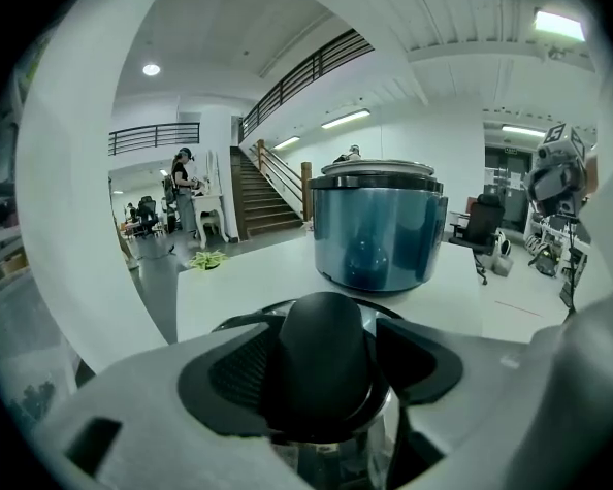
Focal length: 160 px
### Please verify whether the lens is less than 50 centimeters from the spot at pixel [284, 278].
yep

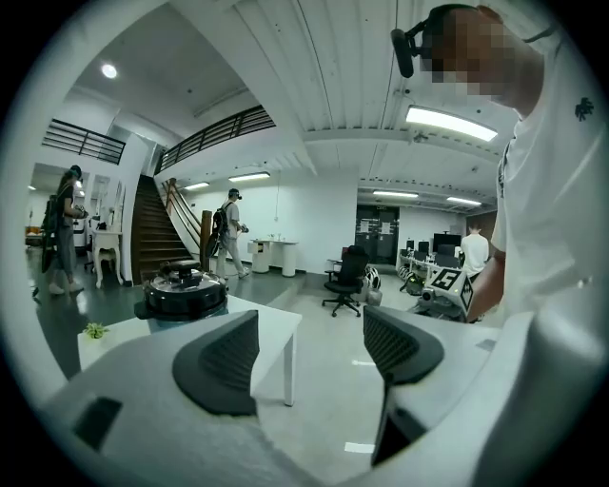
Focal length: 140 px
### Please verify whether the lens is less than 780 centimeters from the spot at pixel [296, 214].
yep

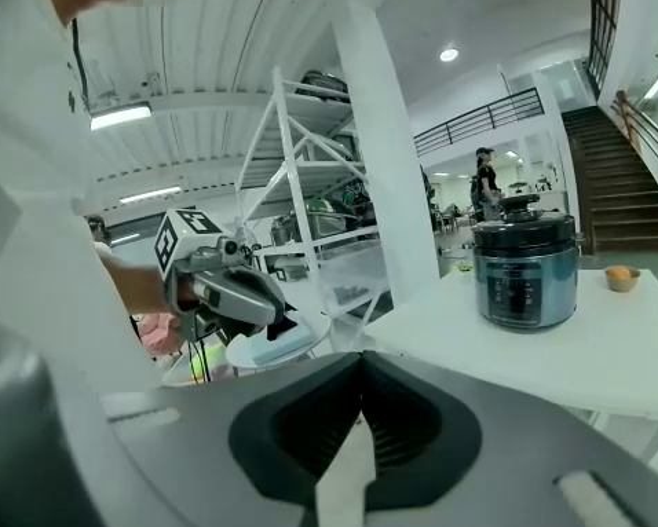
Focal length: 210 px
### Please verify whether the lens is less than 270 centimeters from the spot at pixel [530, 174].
nope

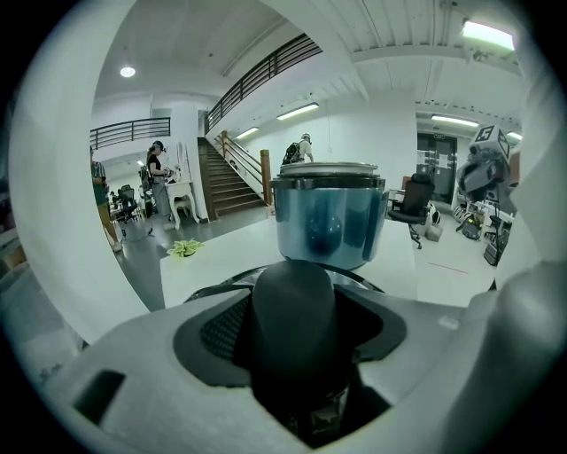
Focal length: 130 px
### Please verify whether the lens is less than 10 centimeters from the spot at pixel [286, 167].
nope

